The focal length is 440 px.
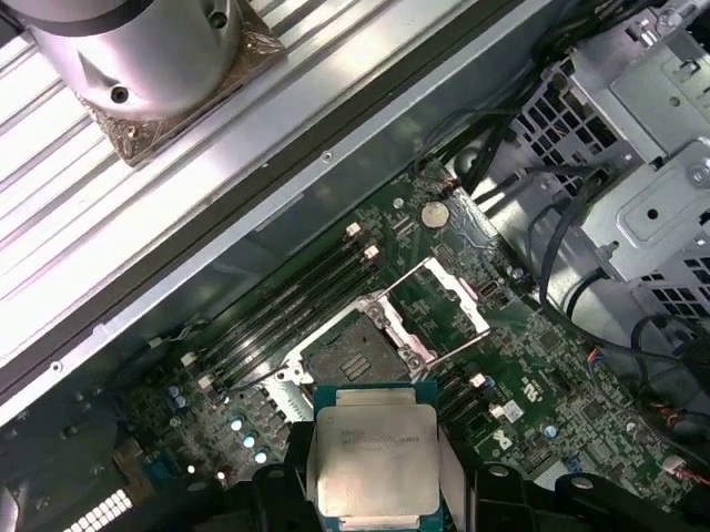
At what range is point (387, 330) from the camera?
0.313 m

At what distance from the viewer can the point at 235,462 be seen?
0.315m

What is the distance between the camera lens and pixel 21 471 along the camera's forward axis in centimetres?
19.9

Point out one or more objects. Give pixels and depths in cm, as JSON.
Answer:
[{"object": "cpu cover", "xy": [460, 293], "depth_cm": 27.2}]

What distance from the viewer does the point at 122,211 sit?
0.356 m

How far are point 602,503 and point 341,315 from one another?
9.09 inches

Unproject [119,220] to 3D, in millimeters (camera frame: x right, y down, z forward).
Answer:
(-189, -41, 355)

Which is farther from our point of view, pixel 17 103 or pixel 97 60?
pixel 17 103

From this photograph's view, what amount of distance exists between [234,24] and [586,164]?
27.7 cm

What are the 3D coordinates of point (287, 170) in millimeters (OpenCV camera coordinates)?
(-26, -41, 177)

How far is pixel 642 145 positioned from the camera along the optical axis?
245mm

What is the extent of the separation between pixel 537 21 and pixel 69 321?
0.881 feet

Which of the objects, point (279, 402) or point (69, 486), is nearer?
point (69, 486)

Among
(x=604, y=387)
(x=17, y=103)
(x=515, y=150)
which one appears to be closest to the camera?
(x=604, y=387)

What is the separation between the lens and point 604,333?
12.92 inches

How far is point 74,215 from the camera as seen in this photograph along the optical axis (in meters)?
0.357

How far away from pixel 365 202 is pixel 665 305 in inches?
9.14

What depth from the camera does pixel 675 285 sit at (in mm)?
295
